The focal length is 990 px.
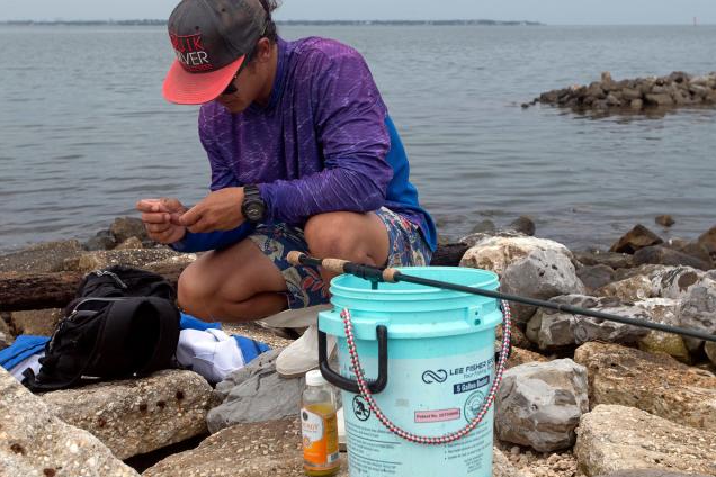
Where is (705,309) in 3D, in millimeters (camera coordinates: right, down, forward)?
(2015, 415, 5730)

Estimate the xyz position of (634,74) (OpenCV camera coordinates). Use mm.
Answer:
(11462, -6793, 40772)

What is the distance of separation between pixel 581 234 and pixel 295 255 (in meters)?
8.63

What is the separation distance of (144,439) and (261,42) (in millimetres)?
1799

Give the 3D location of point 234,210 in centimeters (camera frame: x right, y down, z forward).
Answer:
(-46, -10, 367)

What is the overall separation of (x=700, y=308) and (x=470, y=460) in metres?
3.35

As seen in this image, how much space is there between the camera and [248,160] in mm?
4123

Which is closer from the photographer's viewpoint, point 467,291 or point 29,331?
point 467,291

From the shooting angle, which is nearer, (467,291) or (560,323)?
(467,291)

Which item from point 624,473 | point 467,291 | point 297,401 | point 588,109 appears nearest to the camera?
point 467,291

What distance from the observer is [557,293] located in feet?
20.5

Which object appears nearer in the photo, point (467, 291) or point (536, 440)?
point (467, 291)

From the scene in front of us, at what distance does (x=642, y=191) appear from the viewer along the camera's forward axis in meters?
14.1

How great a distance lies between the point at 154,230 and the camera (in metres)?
3.80

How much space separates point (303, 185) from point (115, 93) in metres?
28.7

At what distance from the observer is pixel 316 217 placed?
372cm

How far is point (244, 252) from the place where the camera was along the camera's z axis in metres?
4.10

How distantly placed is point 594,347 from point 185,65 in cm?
271

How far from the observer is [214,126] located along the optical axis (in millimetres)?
4185

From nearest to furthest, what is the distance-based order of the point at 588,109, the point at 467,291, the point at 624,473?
the point at 467,291 → the point at 624,473 → the point at 588,109

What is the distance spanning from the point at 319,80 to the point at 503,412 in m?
1.66

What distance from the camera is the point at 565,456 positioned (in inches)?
169

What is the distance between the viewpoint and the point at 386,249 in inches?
150
